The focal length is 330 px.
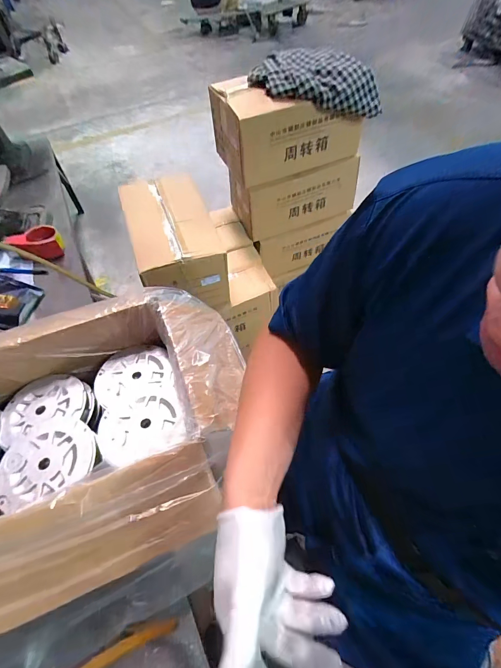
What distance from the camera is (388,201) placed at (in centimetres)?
22.8

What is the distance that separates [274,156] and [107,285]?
3.715 ft

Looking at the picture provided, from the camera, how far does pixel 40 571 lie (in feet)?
1.252

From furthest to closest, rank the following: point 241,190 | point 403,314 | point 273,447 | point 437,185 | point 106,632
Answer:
point 241,190, point 106,632, point 273,447, point 403,314, point 437,185

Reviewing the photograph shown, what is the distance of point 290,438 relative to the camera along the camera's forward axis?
0.351 m

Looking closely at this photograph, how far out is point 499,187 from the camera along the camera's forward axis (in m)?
0.181

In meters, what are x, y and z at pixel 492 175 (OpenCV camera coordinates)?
(0.135, -0.089, 0.184)

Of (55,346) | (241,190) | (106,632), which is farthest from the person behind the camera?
(241,190)

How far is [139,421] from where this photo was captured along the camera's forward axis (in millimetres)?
503

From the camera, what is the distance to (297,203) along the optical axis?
1.166 meters

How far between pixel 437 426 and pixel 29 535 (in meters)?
0.434

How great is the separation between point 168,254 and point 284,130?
0.615 meters

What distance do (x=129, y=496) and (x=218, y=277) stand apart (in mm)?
701

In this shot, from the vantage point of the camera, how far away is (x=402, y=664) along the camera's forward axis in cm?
37.8

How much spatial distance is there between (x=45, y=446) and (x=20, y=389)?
5.44 inches

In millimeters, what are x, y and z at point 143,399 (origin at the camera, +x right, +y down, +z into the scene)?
(-170, 104, 527)

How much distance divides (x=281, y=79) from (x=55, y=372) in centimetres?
91.4

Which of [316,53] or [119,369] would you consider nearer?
[119,369]

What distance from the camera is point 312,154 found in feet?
3.404

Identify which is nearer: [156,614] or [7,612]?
[7,612]

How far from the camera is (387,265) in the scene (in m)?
0.228

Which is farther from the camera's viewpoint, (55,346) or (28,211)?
(28,211)

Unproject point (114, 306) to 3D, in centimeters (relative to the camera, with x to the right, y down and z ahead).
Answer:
(-22.3, -4.5, 54.1)
